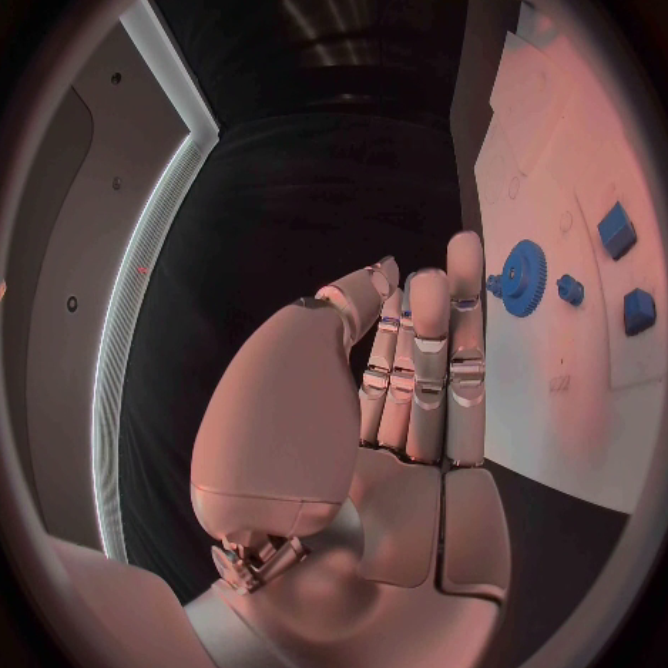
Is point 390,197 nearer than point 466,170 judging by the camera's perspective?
No

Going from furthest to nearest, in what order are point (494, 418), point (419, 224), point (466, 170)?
point (419, 224), point (466, 170), point (494, 418)

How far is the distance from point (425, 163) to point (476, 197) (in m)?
0.66

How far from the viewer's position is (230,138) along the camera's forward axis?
110.0 centimetres

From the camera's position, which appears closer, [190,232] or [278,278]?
[278,278]

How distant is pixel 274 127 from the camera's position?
993mm

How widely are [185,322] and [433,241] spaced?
3.635 feet

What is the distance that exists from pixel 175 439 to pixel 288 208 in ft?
3.27

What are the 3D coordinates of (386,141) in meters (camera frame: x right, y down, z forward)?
(0.263, -0.780, 0.776)

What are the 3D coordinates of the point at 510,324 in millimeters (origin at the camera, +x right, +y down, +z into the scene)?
(195, -9, 161)

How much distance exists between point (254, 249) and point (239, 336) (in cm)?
30.9

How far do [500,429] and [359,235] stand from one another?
0.67 m

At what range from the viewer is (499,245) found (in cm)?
18.6

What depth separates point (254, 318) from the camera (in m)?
0.70

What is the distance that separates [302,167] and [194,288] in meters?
0.72

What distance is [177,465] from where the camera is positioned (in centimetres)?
63.4

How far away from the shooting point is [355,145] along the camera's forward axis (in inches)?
31.75

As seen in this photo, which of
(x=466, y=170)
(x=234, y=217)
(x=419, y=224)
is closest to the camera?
(x=466, y=170)

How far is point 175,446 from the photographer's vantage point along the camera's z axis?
0.67m

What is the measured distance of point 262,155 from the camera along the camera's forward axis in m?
0.93

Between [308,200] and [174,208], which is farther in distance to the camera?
[174,208]

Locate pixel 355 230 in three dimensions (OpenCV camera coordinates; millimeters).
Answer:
(81, -320, 703)

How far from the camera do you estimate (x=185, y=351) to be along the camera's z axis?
0.74 m
